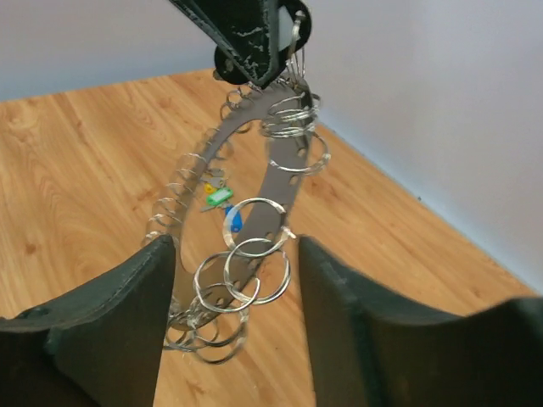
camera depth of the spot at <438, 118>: 63.8 cm
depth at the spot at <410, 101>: 66.4 cm
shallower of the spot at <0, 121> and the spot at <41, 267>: The spot at <41, 267>
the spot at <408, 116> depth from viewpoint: 67.4 cm
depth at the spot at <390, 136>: 71.3 cm
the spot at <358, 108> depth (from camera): 74.5 cm
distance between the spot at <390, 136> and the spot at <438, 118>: 9.4 cm
